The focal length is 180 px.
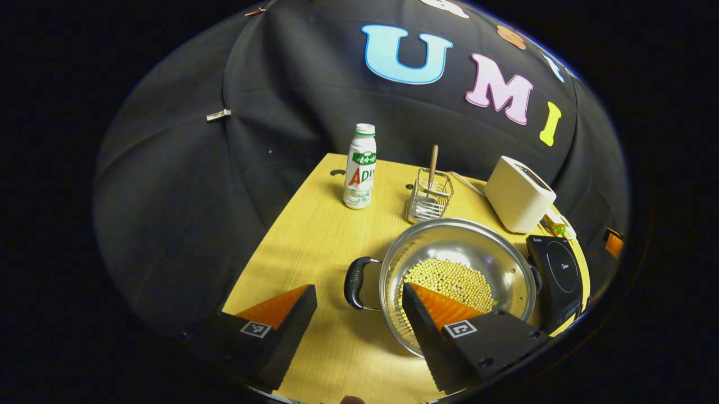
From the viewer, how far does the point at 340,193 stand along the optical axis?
44.3 centimetres

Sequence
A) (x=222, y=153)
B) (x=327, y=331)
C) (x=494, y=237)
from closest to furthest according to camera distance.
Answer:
(x=327, y=331)
(x=494, y=237)
(x=222, y=153)

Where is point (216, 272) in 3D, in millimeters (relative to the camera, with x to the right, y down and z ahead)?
(-585, 316, 519)

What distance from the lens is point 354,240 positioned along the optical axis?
326 millimetres

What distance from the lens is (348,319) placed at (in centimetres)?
20.2

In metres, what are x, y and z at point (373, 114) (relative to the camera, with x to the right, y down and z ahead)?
(0.057, -0.379, 0.580)

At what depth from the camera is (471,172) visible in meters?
0.702

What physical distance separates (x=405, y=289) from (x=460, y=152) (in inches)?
28.89

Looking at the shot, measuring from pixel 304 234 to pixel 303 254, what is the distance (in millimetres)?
49

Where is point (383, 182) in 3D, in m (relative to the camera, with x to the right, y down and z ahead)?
(0.073, -0.076, 0.512)

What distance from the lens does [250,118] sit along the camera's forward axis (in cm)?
52.6

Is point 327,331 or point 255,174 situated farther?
point 255,174

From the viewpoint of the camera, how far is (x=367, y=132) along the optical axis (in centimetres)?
30.6

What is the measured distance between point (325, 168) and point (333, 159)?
0.091 meters

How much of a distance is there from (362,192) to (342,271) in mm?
186

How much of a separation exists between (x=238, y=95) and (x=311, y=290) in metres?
0.772

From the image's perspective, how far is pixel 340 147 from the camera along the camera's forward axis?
2.202 ft

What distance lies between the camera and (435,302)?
4.06 inches

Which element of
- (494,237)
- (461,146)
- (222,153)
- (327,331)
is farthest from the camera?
(461,146)

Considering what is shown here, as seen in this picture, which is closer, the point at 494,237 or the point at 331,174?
the point at 494,237

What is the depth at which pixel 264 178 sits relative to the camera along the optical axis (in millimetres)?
680

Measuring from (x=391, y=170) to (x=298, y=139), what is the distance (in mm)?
388

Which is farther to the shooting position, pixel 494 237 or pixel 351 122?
pixel 351 122
